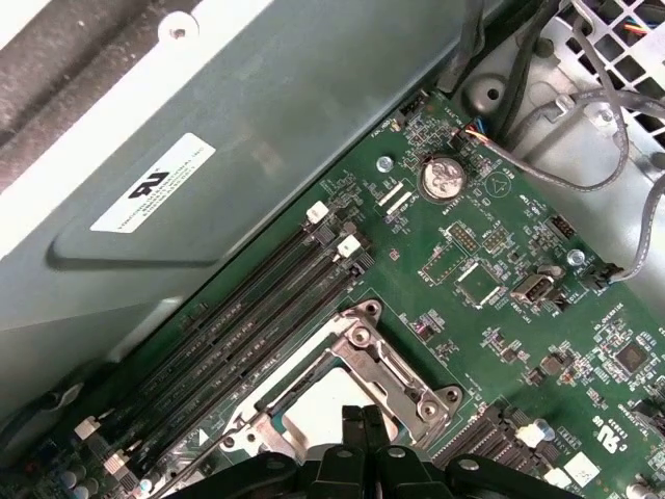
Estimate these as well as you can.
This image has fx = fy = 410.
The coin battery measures 2.1 centimetres across.
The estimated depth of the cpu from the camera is 18.8 centimetres.
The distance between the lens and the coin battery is 19.2 centimetres.
